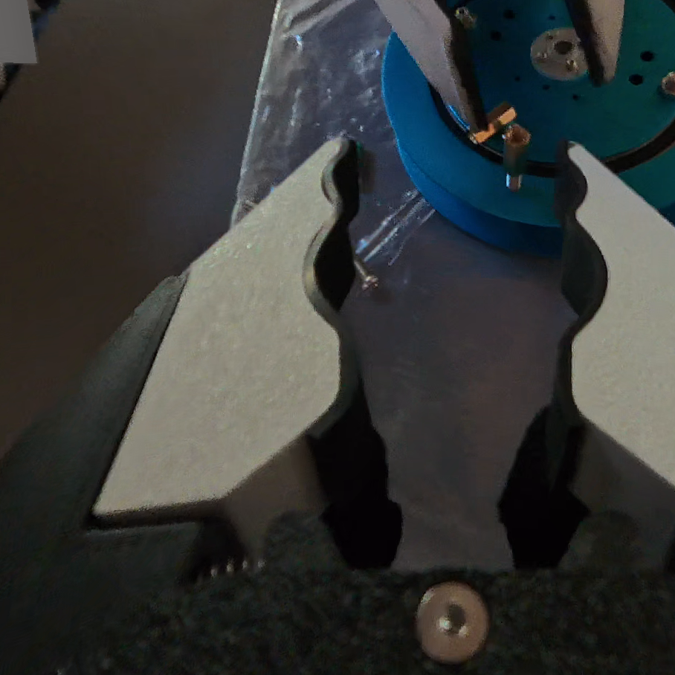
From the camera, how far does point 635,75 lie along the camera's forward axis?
6.22 inches

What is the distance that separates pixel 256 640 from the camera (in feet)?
0.188

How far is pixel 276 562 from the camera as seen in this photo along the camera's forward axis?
0.214ft

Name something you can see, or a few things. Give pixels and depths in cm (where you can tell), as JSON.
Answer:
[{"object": "small brass standoff", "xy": [515, 152], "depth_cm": 15.5}, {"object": "clear plastic bag", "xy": [322, 51]}]

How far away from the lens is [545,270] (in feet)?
0.579

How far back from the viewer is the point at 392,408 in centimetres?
18.1
